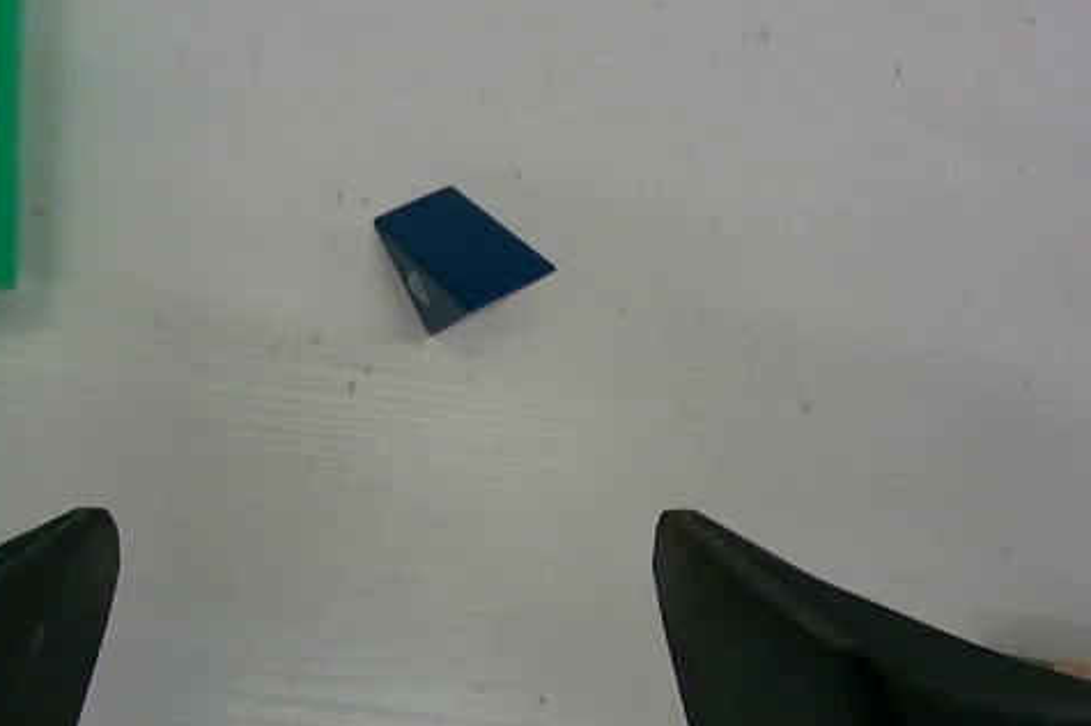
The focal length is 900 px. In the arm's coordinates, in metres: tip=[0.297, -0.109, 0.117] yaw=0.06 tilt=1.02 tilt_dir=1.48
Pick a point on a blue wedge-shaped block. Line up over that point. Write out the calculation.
Blue wedge-shaped block: pixel (453, 256)
Spot straight below the gripper: (293, 570)
Gap right in the image ≈ 0.040 m
Gap up in the image ≈ 0.090 m
Image right, in the arm's axes = (cos(yaw), sin(yaw)) = (cos(0.06), sin(0.06)) = (0.998, 0.060)
Image up, in the arm's axes = (-sin(yaw), cos(yaw)) = (-0.060, 0.998)
Move = gap right × image right + gap up × image up = 0.040 × (0.998, 0.060) + 0.090 × (-0.060, 0.998) = (0.035, 0.092) m
New position = tip + move = (0.297, -0.109) + (0.035, 0.092) = (0.332, -0.017) m
Length of the move = √(0.035² + 0.092²) = 0.098 m
Lined up to begin with (within 0.02 m)? 0.098 ≥ 0.02, so no
